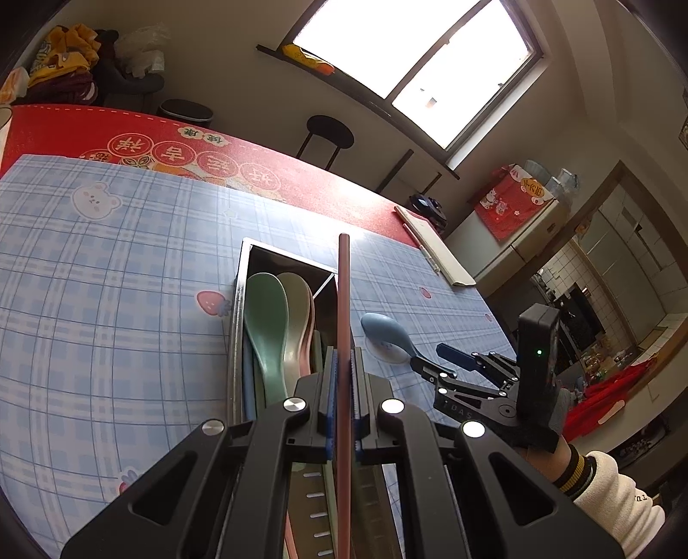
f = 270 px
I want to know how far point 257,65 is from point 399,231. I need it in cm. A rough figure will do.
Around 94 cm, point to point.
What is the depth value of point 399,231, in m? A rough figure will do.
About 0.58 m from the camera.
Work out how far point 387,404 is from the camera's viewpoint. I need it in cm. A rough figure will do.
About 8 cm from the camera.
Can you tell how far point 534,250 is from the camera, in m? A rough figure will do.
I'd estimate 1.69 m.
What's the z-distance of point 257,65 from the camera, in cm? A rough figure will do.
Its depth is about 77 cm.
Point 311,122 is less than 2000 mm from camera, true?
yes
